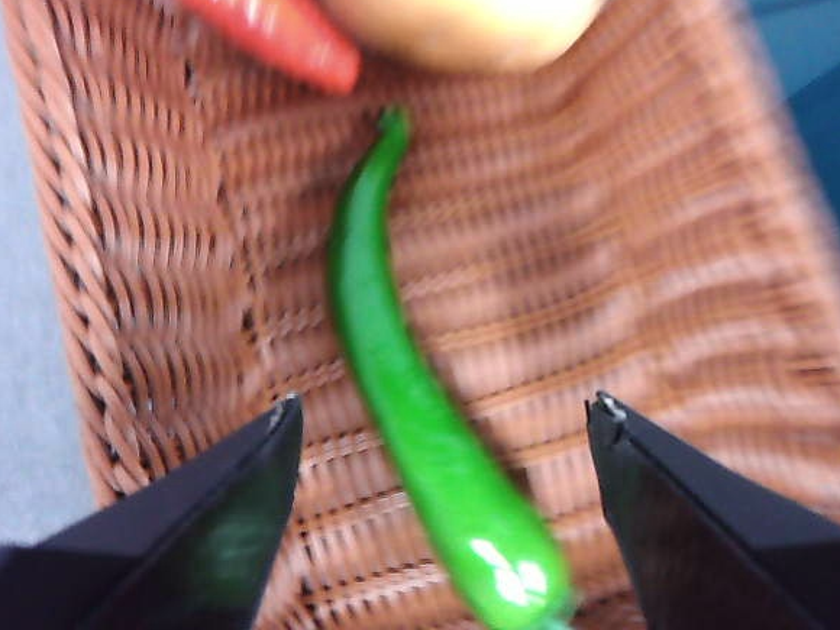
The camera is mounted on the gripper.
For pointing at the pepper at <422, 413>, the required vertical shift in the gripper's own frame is down.
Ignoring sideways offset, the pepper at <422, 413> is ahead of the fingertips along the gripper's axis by 5.4 cm.
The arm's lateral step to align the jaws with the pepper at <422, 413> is 0.8 cm to the left.
